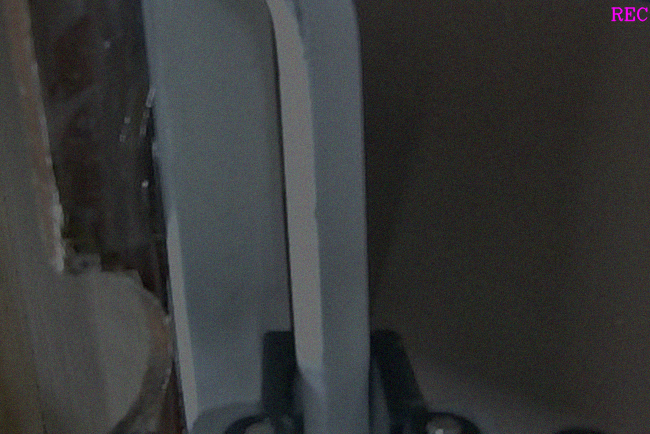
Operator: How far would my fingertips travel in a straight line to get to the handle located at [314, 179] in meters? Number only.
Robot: 0.055
